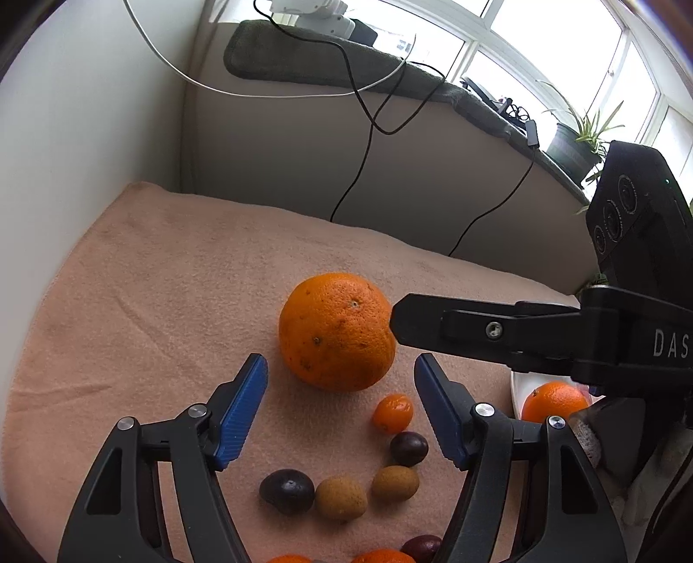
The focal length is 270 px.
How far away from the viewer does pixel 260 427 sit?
131 mm

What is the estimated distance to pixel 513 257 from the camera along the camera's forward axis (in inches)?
20.10

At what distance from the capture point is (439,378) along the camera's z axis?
94 mm

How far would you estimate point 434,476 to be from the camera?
140mm

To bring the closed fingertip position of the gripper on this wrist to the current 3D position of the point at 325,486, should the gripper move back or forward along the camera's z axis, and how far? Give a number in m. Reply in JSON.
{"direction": "back", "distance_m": 0.023}

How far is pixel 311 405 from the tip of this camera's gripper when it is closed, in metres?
0.046

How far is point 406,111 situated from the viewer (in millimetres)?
293

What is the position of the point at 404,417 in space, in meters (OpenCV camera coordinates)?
(0.039, 0.080, 0.148)

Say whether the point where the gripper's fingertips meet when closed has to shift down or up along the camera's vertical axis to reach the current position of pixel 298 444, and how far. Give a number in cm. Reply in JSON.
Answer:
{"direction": "down", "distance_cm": 5.5}

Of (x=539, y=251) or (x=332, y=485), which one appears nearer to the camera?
(x=332, y=485)

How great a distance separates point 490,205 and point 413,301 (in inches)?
16.87

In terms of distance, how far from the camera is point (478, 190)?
1.264 feet

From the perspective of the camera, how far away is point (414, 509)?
12.0cm

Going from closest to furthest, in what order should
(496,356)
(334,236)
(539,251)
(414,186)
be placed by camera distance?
(496,356)
(334,236)
(414,186)
(539,251)

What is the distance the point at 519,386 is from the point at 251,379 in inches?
9.40

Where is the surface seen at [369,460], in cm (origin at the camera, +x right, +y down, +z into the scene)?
(1.7, 10.7, 13.9)

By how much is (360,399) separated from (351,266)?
11.8 cm

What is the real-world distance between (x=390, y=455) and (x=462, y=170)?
15.65 inches

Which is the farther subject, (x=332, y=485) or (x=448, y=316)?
(x=332, y=485)

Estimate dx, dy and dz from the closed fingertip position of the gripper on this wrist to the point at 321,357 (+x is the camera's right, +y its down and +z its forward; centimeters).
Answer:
(-1.0, 0.1, 0.2)

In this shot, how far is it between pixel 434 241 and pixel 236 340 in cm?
40.2

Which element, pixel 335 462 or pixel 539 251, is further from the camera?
pixel 539 251

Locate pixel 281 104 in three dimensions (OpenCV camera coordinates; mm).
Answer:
(-78, -240, 282)

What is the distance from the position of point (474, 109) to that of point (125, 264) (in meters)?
0.455

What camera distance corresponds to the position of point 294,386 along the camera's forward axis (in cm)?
15.5

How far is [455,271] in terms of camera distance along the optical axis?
300 millimetres

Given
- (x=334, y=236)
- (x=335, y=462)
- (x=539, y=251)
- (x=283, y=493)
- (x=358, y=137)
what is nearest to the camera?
(x=283, y=493)
